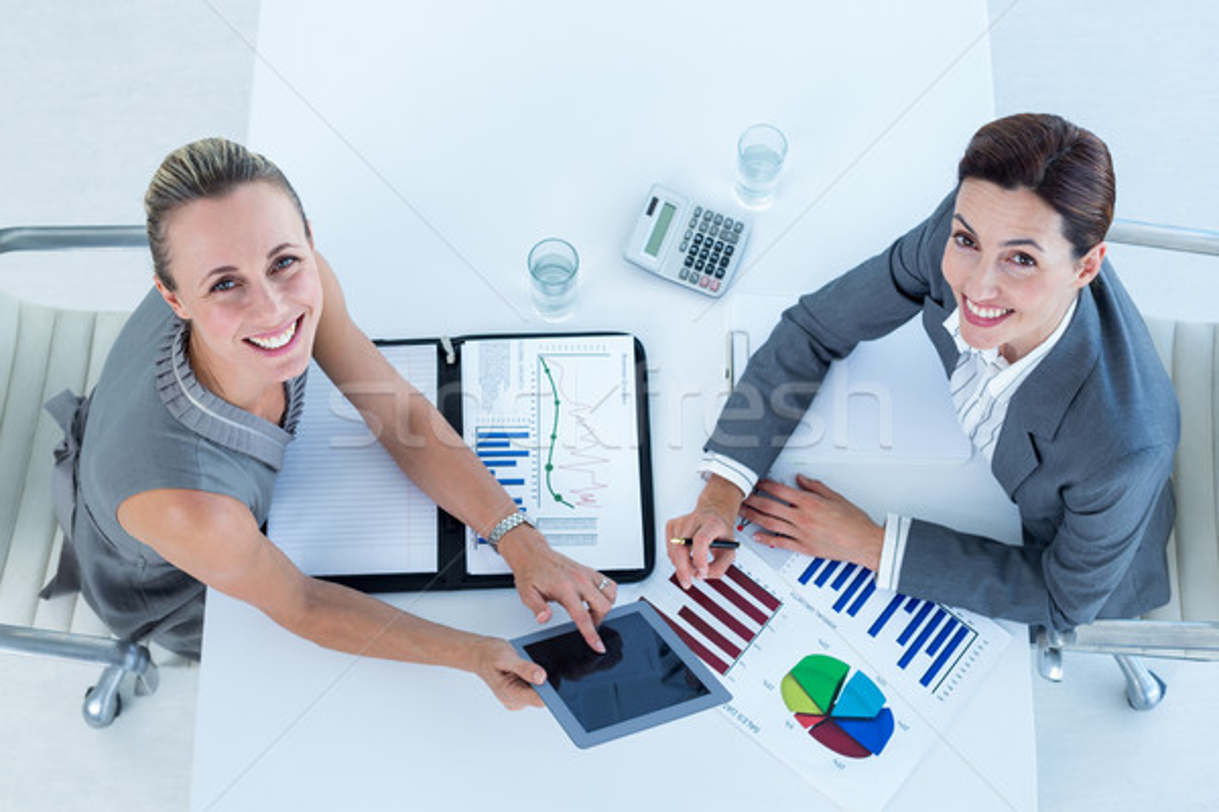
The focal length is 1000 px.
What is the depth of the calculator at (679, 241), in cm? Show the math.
Edge pixels: (636, 219), (740, 261)
Actual size ≈ 16.9 cm
Size in pixels = √((740 − 636)² + (261 − 219)²) = 112 px
Distance from the camera = focal length × actual size / size in pixels = 1000 × 16.9 / 112 = 150.9 cm
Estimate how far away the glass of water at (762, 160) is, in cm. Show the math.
Edge pixels: (763, 123), (761, 208)
Actual size ≈ 13.0 cm
Size in pixels = √((763 − 761)² + (208 − 123)²) = 85 px
Distance from the camera = focal length × actual size / size in pixels = 1000 × 13.0 / 85 = 152.9 cm
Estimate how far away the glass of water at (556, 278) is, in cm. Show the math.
Edge pixels: (553, 237), (553, 320)
Actual size ≈ 12.2 cm
Size in pixels = 320 − 237 = 83 px
Distance from the camera = focal length × actual size / size in pixels = 1000 × 12.2 / 83 = 147.0 cm
